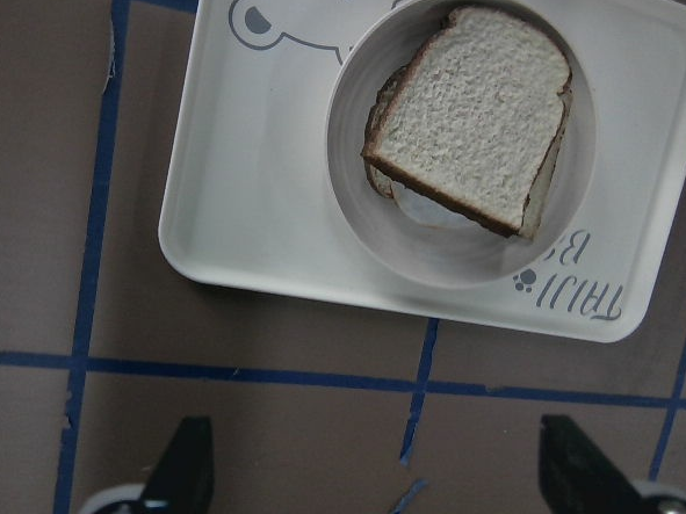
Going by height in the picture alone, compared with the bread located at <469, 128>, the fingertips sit lower.
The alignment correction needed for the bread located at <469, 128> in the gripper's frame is 76 millimetres right and 107 millimetres up.
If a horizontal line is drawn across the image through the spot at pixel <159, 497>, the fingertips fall above it.
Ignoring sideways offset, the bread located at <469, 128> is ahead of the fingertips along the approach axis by 191 millimetres.
